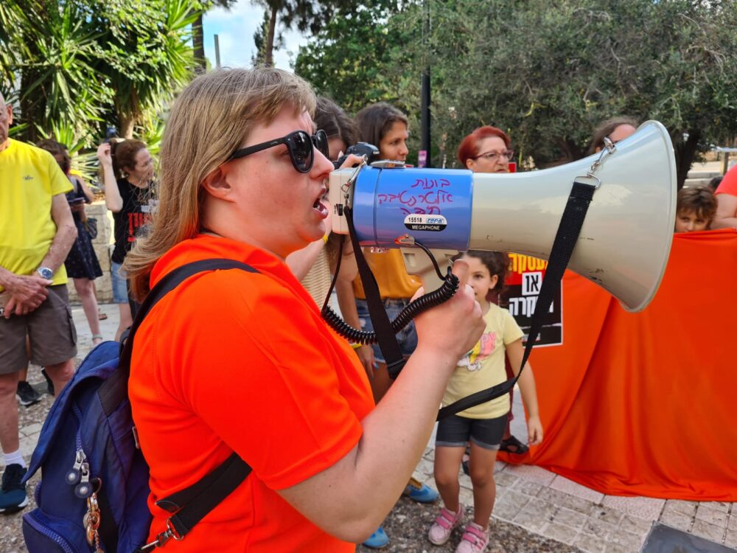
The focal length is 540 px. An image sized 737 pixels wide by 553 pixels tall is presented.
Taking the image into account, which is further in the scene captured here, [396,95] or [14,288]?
[396,95]

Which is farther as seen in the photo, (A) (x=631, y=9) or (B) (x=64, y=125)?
(B) (x=64, y=125)

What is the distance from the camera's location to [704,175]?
72.5 ft

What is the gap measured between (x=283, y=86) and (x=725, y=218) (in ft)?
11.1

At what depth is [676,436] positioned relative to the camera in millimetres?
3139

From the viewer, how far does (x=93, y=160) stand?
32.4ft

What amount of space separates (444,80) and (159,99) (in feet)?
19.2

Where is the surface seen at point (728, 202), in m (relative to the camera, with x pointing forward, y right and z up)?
(3.46, 2.31, 0.47)

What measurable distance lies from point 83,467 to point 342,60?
772 inches

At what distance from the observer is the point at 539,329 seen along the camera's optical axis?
4.36 ft

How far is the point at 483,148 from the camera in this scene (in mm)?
3436

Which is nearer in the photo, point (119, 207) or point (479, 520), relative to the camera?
point (479, 520)

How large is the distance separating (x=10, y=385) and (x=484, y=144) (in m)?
3.11

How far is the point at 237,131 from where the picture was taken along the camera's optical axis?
3.50ft

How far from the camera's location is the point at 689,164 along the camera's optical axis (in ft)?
29.1

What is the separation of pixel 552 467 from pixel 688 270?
1.41 meters

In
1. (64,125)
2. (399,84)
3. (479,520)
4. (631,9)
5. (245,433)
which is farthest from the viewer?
(399,84)

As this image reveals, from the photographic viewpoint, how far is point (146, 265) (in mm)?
1232

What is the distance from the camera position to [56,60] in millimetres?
9289

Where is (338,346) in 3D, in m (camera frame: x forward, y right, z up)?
(1.10, -0.06, -0.14)

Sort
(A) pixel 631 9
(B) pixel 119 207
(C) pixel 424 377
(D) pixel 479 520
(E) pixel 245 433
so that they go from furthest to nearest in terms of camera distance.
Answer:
(A) pixel 631 9 > (B) pixel 119 207 > (D) pixel 479 520 > (C) pixel 424 377 > (E) pixel 245 433

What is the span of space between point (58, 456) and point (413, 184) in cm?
97

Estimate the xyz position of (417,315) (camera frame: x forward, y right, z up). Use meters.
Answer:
(1.18, 0.11, -0.08)
